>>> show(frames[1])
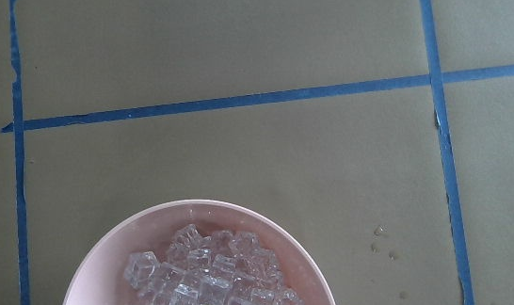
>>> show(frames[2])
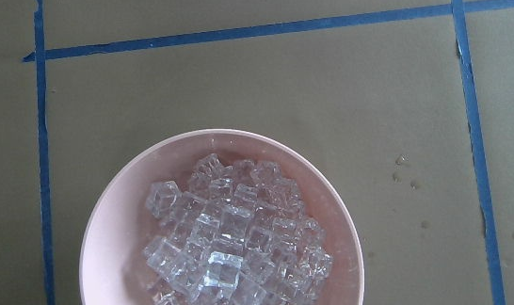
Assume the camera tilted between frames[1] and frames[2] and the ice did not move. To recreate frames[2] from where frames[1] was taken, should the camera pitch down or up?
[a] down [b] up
a
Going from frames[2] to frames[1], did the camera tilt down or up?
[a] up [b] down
a
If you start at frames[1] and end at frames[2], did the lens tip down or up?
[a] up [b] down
b
